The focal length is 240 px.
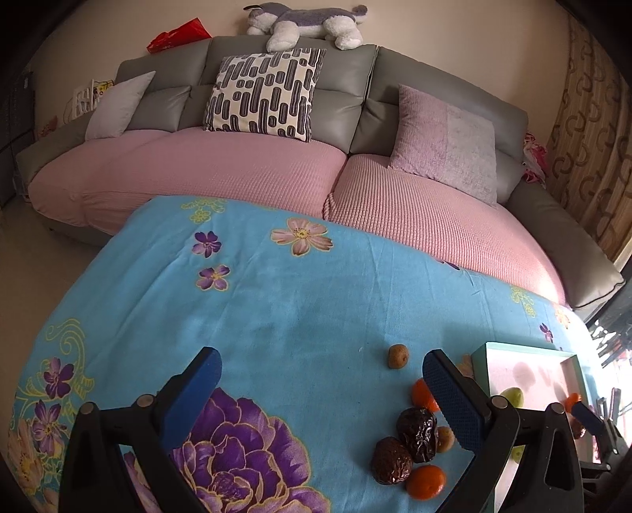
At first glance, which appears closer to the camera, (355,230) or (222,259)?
(222,259)

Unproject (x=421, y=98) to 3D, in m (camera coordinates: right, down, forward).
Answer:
(0.353, -0.626, 0.618)

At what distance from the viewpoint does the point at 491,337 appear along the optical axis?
0.285 meters

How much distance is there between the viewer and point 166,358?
191 mm

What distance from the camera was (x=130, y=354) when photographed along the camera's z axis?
17.9 centimetres

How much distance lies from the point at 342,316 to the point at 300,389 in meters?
0.098

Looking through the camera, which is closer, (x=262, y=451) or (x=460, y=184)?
(x=262, y=451)

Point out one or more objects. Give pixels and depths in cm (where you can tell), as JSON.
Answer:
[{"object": "dates", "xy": [418, 428], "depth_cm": 16.9}, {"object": "tray", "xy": [529, 351]}, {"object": "cloth", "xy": [277, 308], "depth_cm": 26.2}]

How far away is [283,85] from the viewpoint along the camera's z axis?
602 mm

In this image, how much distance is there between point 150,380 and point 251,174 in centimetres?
45.1

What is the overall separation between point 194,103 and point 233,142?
52.9cm

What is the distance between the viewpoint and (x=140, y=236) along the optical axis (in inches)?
11.14

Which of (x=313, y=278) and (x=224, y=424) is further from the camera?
(x=313, y=278)

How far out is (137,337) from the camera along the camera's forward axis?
194 millimetres

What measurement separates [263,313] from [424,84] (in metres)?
1.046

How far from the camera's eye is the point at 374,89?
2.483ft

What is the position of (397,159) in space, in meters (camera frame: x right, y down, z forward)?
(0.235, -0.365, 0.651)

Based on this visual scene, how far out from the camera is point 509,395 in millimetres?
188
